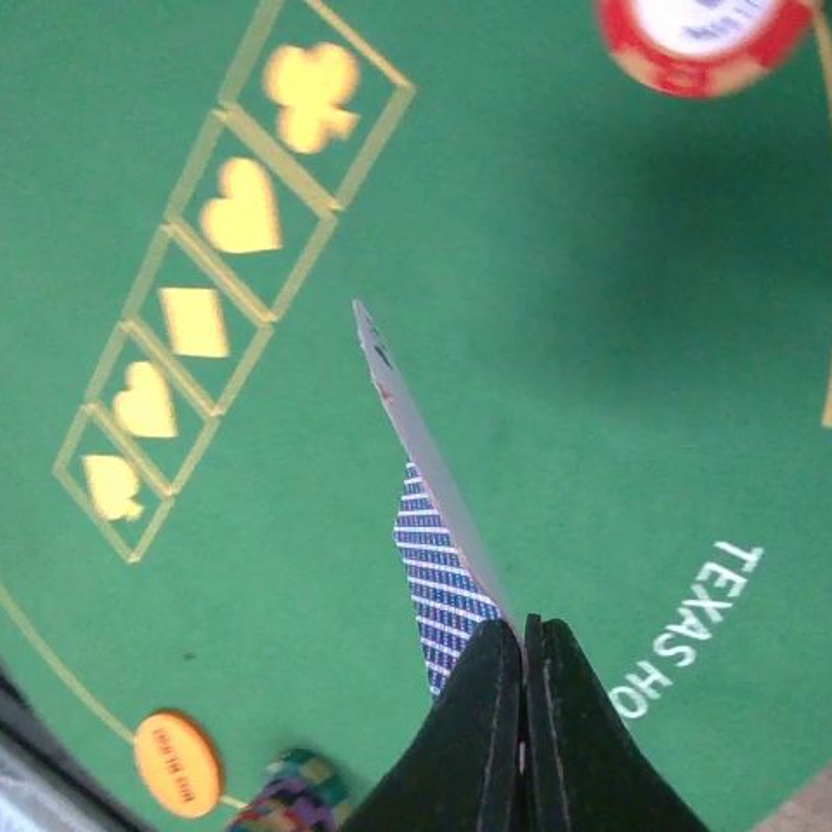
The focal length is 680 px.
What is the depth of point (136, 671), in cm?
30.0
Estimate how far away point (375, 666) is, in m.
0.237
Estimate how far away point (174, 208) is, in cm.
23.2
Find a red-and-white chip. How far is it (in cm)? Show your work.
Pixel: (685, 47)
Endpoints: (611, 49), (793, 49)
Apparent size = 793 - 611 = 182 px
Actual size ~ 3.2 cm
Distance = focal length * actual size / apparent size = 680 * 3.2 / 182 = 12.0 cm
